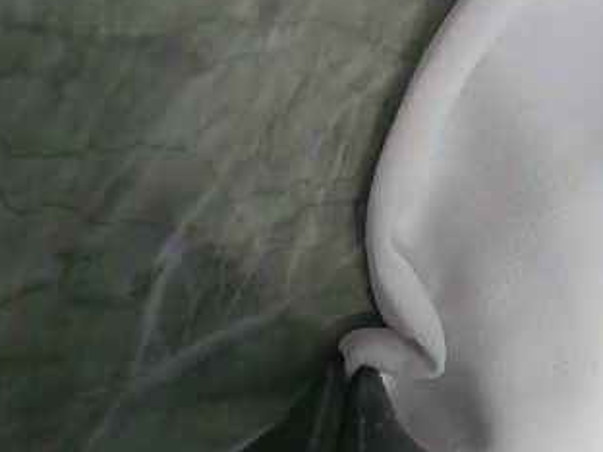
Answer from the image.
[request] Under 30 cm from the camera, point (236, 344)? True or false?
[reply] true
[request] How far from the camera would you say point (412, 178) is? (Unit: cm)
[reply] The camera is 13.2 cm from point (412, 178).
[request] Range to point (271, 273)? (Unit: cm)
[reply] I'd say 12.8 cm.
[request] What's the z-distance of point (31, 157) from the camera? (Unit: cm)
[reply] Estimated at 9.6 cm.
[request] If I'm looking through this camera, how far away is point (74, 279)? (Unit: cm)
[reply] Close to 10.7 cm.
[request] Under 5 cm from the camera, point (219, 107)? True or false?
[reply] false
